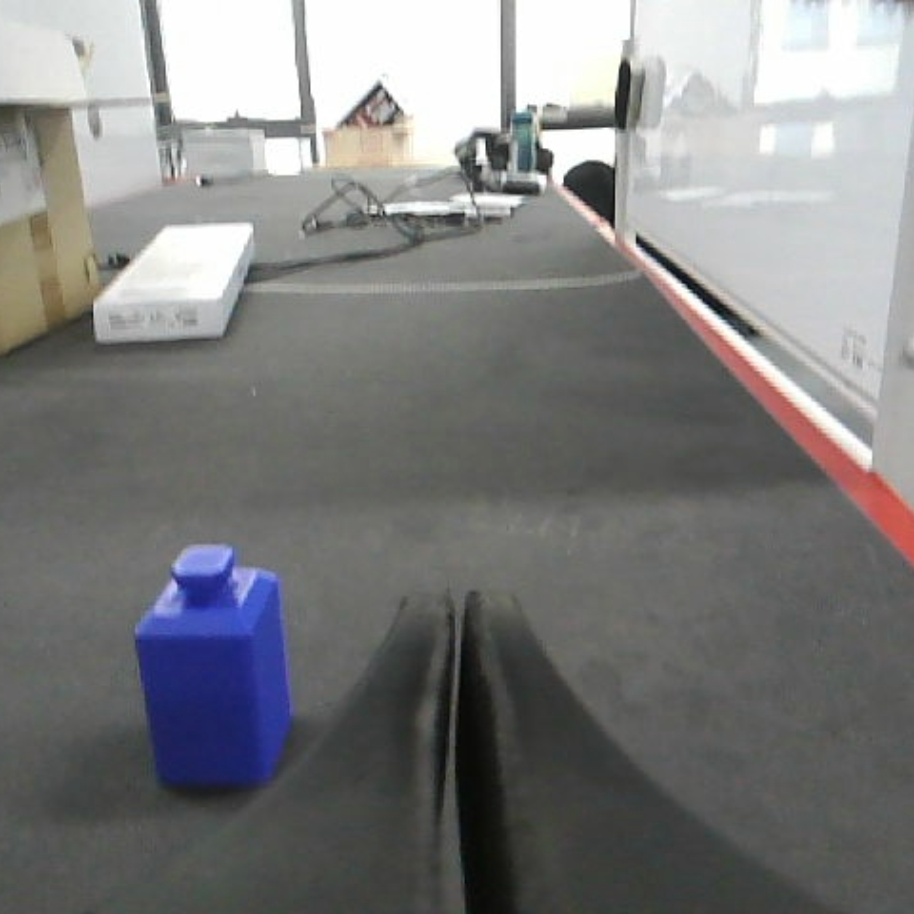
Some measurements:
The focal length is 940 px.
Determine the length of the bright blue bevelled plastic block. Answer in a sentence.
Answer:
It's 9.4 cm long.
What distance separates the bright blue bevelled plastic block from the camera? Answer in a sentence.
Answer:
It's about 35.3 cm away.
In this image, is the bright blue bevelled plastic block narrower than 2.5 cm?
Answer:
No
